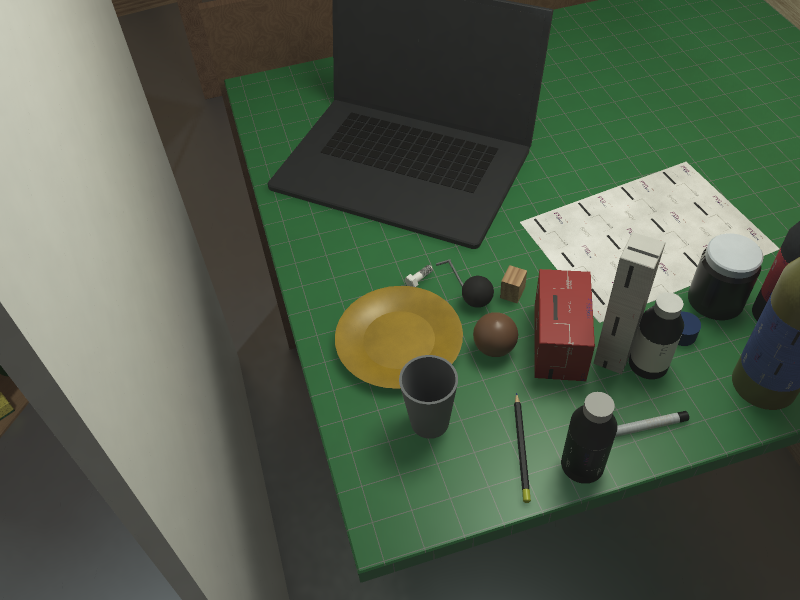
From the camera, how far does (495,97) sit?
1.21 m

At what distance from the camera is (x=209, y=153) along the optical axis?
2.59 meters

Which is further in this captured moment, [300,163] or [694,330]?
[300,163]

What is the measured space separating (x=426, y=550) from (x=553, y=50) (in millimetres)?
968

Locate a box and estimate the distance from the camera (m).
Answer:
[563,325], 0.931 m

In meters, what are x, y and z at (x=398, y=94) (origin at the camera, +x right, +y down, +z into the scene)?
(-0.002, -0.339, 1.283)

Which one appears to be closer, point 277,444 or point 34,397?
point 34,397

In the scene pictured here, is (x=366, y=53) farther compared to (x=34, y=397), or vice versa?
(x=366, y=53)

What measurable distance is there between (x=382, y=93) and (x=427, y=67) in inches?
3.88

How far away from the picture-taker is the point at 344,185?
120.1 cm

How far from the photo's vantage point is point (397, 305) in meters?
1.05

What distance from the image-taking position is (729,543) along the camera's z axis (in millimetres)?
1671

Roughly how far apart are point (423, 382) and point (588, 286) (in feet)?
0.79

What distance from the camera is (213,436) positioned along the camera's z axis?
110.1 centimetres

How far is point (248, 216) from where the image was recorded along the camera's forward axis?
238.7cm

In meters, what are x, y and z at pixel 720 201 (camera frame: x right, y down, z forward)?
(0.477, -0.147, 1.157)

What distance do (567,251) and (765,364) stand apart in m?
0.32

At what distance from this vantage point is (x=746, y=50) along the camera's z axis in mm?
1398
